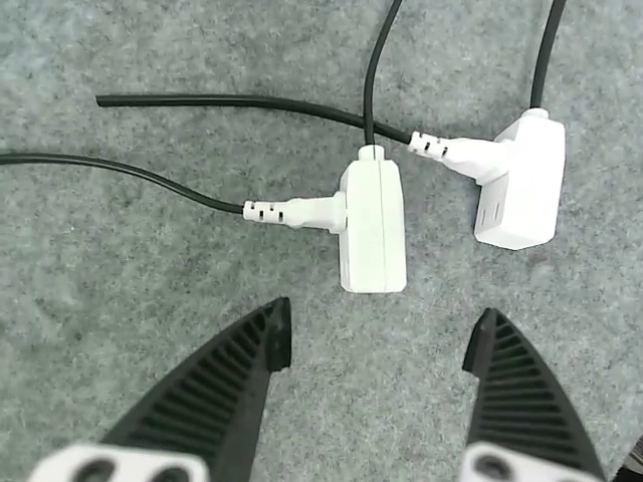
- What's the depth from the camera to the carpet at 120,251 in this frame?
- 18.3 cm.
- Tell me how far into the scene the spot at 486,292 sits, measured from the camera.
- 19.6 cm.
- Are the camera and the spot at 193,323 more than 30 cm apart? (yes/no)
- No.
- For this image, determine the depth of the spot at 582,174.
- 20.3 cm.
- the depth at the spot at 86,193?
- 18.3 cm.
